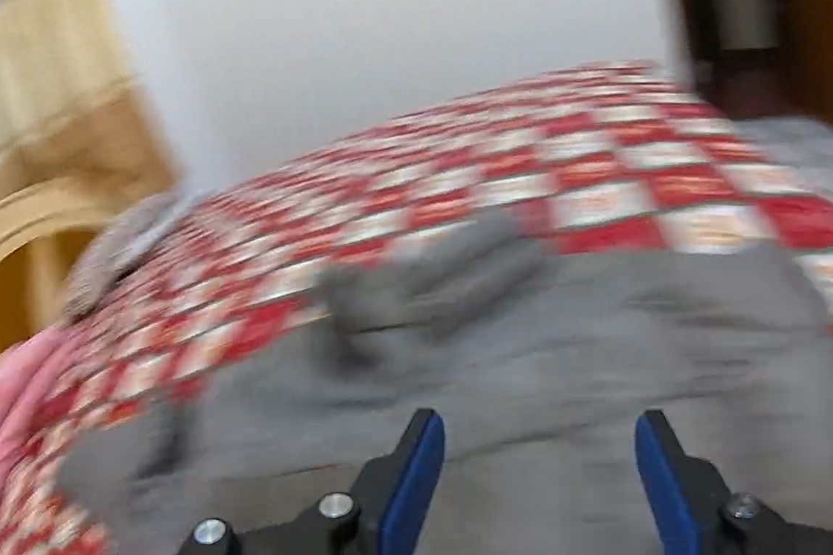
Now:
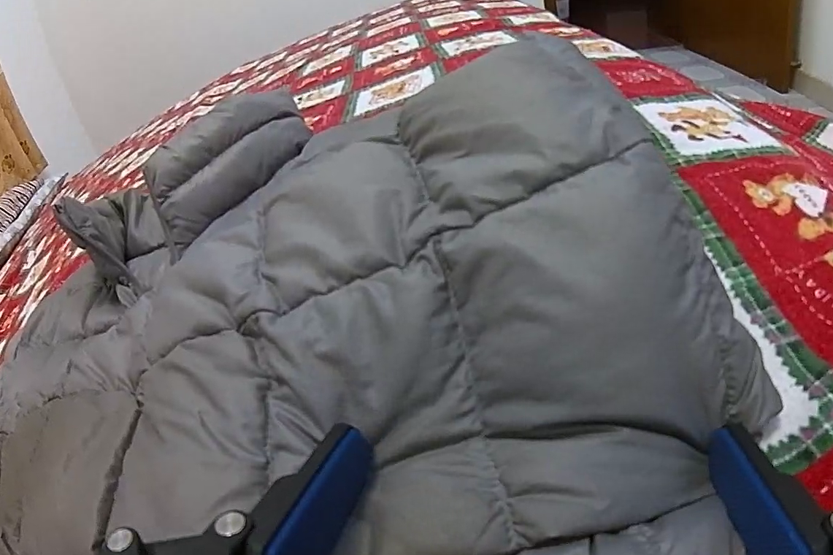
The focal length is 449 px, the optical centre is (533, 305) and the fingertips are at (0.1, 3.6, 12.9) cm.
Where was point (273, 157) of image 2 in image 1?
[518, 275]
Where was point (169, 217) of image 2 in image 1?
[426, 318]
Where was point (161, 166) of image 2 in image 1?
[417, 271]
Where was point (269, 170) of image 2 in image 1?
[512, 284]
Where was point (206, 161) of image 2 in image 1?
[456, 271]
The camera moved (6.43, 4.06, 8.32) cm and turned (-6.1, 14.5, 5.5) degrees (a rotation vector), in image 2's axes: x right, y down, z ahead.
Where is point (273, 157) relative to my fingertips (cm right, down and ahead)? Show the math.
In image 1: (518, 275)
Lens distortion: too large to triangulate
Depth by eye ≈ 23.6 cm
Right of the camera ≈ -16.3 cm
Down from the camera ≈ -9.3 cm
Offset = (right, down, depth) − fingertips = (-16.3, -9.3, 23.6) − (0.1, 3.6, 12.9) = (-16.4, -12.9, 10.7) cm
Between the fingers? no
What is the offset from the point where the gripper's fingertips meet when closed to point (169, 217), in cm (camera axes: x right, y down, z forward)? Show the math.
In image 1: (426, 318)
Lens distortion: too large to triangulate
Depth by eye ≈ 20.2 cm
Right of the camera ≈ -22.1 cm
Down from the camera ≈ -5.3 cm
Offset = (right, down, depth) − fingertips = (-22.1, -5.3, 20.2) − (0.1, 3.6, 12.9) = (-22.2, -8.9, 7.3) cm
Between the fingers? no
